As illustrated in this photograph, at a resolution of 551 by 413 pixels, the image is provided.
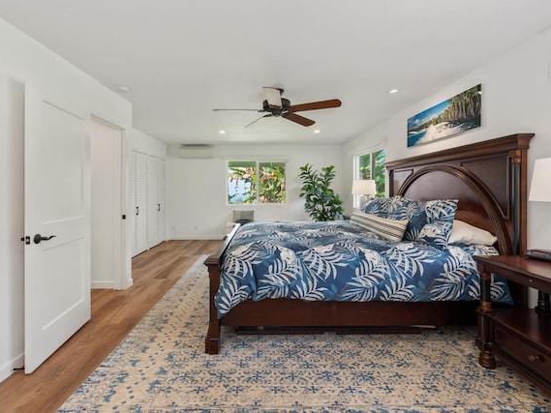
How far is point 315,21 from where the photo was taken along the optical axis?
1.84 m

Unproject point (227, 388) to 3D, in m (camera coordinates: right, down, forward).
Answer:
(-0.29, 1.08, 1.65)

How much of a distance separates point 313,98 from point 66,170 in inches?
102

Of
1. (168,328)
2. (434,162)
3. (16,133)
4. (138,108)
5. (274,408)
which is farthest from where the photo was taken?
(138,108)

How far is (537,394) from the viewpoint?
63.4 inches

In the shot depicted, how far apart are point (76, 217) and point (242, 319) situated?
163 centimetres

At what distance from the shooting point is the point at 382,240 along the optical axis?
257 centimetres

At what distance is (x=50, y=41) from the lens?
2.04 m

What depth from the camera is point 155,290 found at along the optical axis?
10.8 feet

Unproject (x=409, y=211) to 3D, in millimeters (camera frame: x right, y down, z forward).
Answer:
(1309, 47, 2747)

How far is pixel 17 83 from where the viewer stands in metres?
1.85

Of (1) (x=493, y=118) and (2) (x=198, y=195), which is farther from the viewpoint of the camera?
(2) (x=198, y=195)

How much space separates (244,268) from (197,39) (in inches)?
67.4

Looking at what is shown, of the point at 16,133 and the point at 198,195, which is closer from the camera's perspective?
the point at 16,133

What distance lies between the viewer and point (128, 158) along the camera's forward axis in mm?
3331

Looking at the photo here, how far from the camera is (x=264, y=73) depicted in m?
2.60

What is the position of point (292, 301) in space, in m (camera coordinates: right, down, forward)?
(0.13, 0.72, 2.13)

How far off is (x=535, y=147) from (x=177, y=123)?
434 centimetres

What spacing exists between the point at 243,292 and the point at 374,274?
970mm

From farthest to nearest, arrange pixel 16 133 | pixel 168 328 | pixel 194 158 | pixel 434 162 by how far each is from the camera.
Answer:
pixel 194 158 > pixel 434 162 > pixel 168 328 > pixel 16 133

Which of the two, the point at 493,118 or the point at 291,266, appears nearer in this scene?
the point at 291,266

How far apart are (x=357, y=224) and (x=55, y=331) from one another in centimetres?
301

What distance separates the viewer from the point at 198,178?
6596mm
